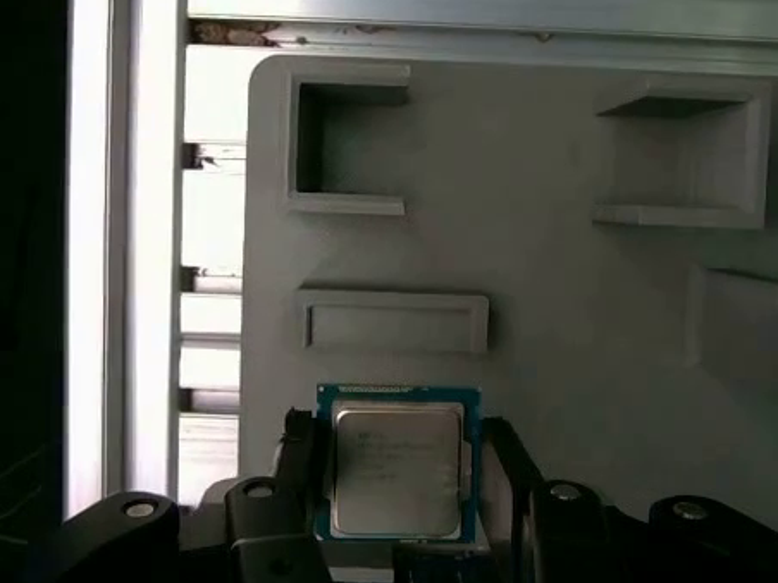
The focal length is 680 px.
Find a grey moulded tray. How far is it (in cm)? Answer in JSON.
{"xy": [691, 136], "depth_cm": 20.4}
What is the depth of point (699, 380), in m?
0.22
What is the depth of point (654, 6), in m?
0.22
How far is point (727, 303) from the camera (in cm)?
19.8
